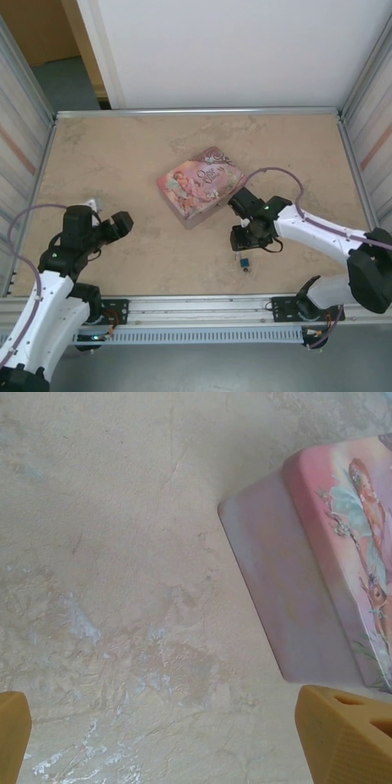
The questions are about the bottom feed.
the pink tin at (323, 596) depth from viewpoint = 8.8in
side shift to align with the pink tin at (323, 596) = Right: 4.5in
